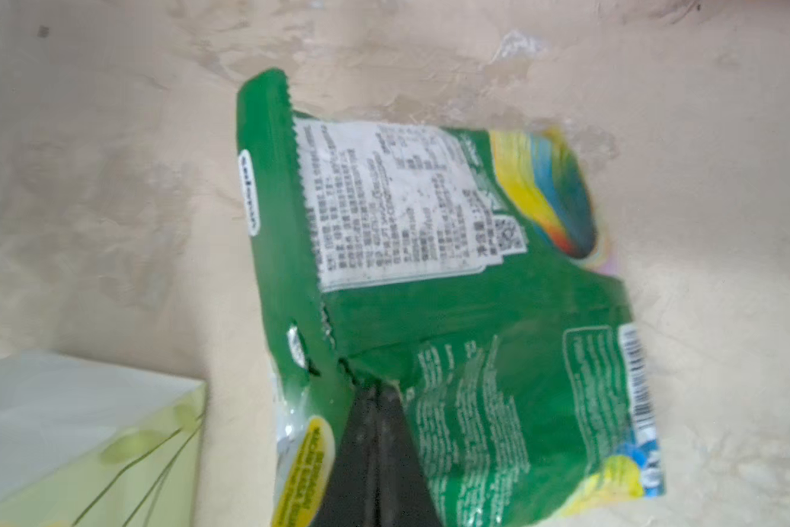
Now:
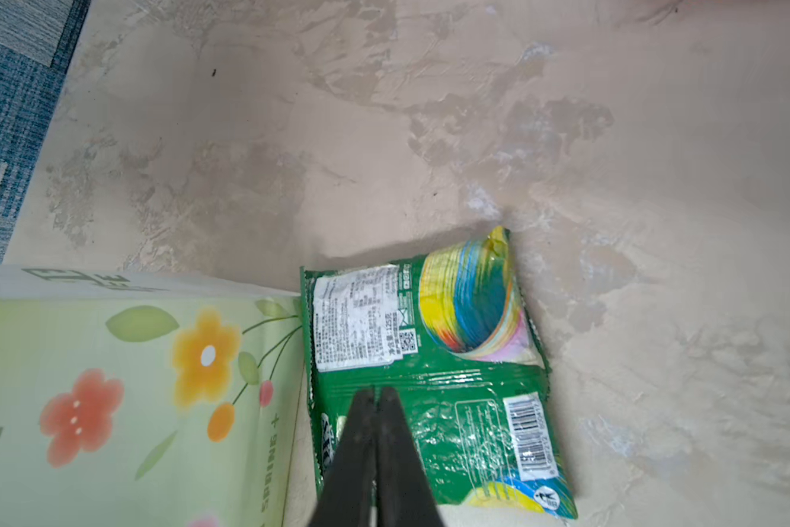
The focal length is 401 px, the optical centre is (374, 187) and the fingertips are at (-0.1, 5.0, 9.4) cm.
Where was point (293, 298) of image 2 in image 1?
[176, 397]
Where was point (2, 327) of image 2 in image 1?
out of view
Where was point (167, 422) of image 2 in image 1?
out of view
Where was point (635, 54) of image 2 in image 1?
[648, 62]
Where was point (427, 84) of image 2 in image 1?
[368, 78]
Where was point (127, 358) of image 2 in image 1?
out of view
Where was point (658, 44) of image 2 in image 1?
[677, 52]
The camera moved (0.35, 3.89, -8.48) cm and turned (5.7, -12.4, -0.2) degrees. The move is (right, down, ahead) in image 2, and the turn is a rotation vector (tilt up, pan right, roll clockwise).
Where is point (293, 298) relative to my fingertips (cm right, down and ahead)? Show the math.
Match in image 1: (176, 397)
Lens distortion: small
Without the rotation = (176, 397) rotated by (-5.7, 12.4, 0.2) degrees = (266, 431)
Shift in y = 431 - 298 = 133 px
Pixels from centre = 431 - 187 = 244 px
Depth = (focal length * move down - pixels from centre * move ahead) / shift = (401 * 3.89 - 244 * (-8.48)) / 133 = (1559.89 - (-2069.12)) / 133 = 3629.01 / 133 = 27.3 cm
Right of the camera: about -5.5 cm
Down from the camera: about 7.1 cm
Offset = (right, down, depth) - fingertips = (-5.5, 7.1, 27.3) - (-0.1, 5.0, 9.4) = (-5.4, 2.1, 17.9) cm
Between the fingers? no
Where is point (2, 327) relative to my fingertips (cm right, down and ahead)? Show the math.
Match in image 1: out of view, so can't triangulate
Depth by eye: about 12.7 cm
Right of the camera: about -11.8 cm
Down from the camera: about 4.2 cm
Offset = (right, down, depth) - fingertips = (-11.8, 4.2, 12.7) - (-0.1, 5.0, 9.4) = (-11.7, -0.8, 3.3) cm
Between the fingers? no
